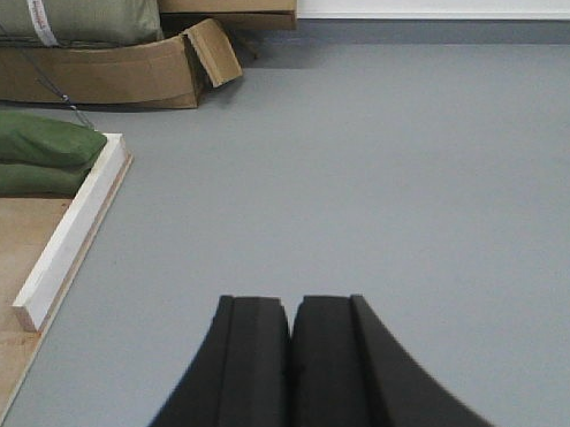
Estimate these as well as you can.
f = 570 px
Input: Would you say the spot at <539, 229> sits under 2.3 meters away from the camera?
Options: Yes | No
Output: Yes
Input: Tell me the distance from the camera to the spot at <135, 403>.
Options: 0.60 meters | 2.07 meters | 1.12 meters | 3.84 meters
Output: 1.12 meters
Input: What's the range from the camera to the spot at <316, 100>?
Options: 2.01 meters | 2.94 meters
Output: 2.01 meters
